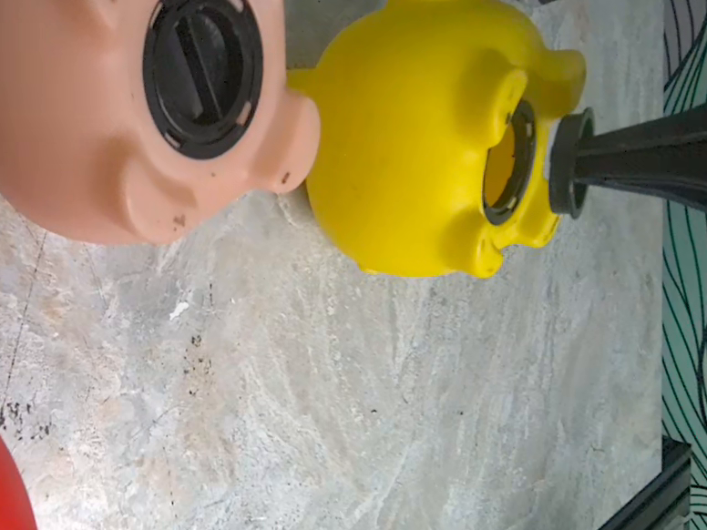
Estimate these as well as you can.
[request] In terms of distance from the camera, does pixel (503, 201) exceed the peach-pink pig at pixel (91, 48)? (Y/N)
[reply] Y.
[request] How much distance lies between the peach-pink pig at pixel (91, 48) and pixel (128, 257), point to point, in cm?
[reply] 12.4 centimeters.
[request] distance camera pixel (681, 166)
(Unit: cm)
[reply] 24.9 centimeters.
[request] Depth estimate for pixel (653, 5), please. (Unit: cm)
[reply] 64.2 centimeters.
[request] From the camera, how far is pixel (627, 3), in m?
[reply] 0.604 meters.
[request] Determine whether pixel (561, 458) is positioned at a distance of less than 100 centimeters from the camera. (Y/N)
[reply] Y.
